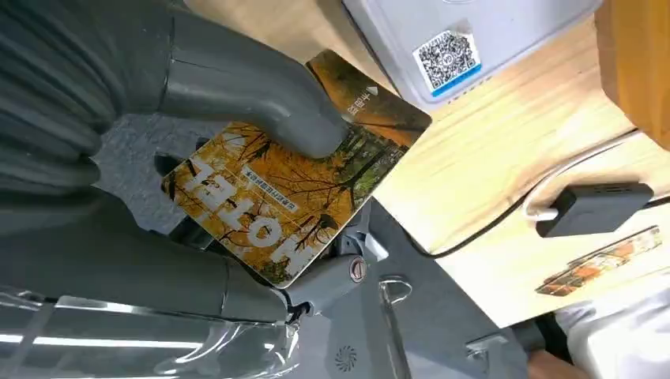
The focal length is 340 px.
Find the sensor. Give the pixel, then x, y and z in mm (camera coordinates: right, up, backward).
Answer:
(467, 40), at (52, 59, -133)

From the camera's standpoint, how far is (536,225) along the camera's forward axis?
0.284 meters

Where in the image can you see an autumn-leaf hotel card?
[291,194]

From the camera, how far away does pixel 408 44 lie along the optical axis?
0.431 feet

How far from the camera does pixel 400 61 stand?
0.445ft

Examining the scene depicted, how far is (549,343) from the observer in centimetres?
76.5

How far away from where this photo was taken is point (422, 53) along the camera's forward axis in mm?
134

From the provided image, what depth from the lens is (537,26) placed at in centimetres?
13.4

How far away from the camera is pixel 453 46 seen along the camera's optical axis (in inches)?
5.27
